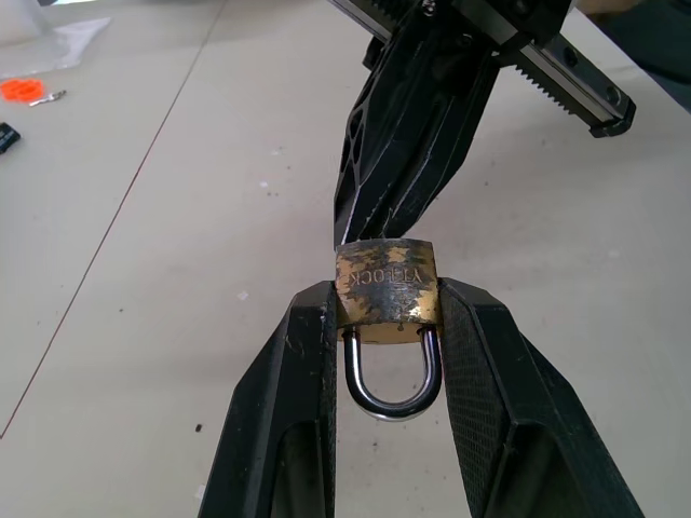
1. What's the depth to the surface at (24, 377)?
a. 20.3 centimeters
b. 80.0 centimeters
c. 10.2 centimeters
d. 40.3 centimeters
a
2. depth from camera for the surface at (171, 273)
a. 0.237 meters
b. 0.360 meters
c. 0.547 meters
a
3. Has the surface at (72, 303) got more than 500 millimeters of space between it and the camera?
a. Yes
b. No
b
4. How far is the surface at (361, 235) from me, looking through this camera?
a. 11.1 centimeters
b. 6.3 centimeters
a
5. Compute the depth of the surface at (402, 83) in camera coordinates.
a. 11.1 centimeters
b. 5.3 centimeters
a
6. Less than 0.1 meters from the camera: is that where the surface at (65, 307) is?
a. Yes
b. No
b
